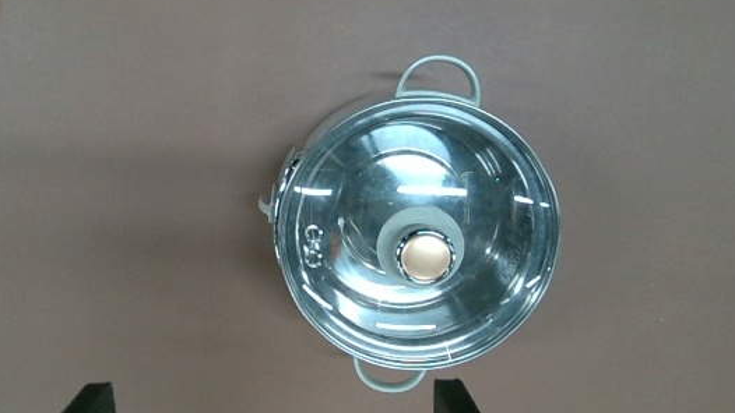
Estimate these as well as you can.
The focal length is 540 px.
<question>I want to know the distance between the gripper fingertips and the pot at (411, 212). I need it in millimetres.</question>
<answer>289 mm.</answer>
